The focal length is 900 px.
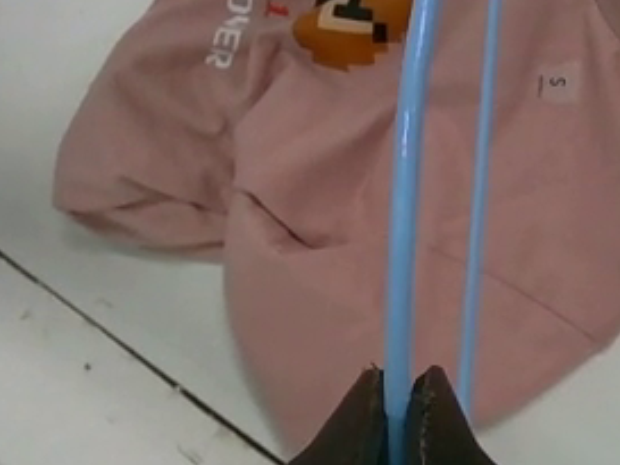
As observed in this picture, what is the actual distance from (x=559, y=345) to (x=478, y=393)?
0.142ft

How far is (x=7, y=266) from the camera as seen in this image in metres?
0.574

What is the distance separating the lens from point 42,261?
56.6cm

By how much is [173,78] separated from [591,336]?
0.259 metres

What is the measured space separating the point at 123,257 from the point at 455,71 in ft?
0.739

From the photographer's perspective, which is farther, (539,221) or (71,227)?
(71,227)

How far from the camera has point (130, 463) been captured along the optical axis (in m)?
0.482

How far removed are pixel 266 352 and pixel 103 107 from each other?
0.544 ft

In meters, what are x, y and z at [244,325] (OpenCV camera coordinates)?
(-0.030, 0.045, 0.438)

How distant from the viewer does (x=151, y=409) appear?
49.0 centimetres

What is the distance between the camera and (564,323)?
0.394 metres

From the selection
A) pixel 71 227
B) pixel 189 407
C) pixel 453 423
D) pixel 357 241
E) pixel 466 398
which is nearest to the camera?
pixel 453 423

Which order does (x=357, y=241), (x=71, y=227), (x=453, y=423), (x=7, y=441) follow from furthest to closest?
(x=71, y=227), (x=7, y=441), (x=357, y=241), (x=453, y=423)

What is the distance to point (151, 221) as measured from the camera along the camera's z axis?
0.500 m

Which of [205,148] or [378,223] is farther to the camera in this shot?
[205,148]

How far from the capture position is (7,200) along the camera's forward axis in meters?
0.599

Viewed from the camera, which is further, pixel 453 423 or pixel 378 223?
pixel 378 223

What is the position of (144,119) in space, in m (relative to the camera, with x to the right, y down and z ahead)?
(-0.086, -0.060, 0.494)

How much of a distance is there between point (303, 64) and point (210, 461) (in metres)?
0.208

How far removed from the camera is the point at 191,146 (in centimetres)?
48.8

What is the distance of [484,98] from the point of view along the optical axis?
43.0cm

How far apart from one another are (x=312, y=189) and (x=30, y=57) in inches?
11.13

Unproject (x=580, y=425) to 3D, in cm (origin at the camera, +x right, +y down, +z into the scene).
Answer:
(12.1, 8.7, 38.8)
